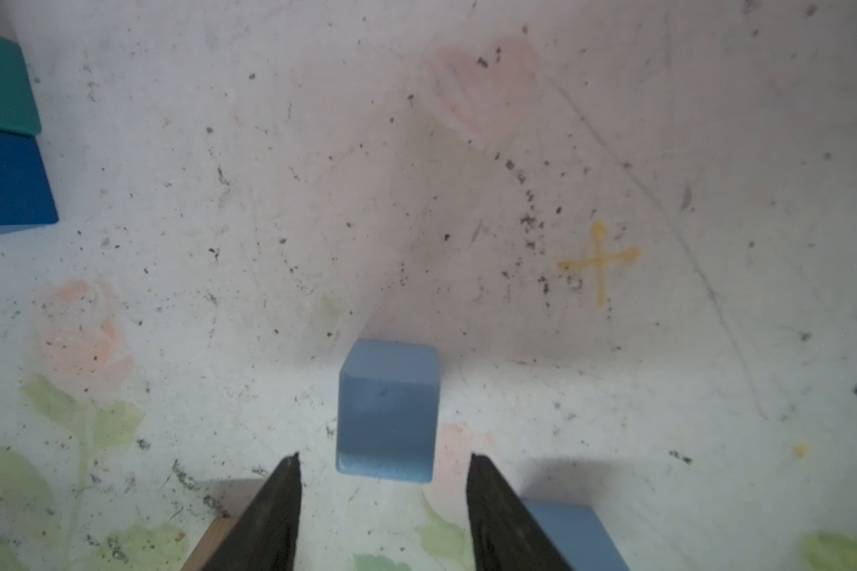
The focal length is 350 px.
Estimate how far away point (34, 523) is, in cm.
15.9
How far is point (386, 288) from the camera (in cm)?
12.7
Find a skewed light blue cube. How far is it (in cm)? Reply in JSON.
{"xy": [389, 380], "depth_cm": 10.2}
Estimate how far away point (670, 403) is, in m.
0.124
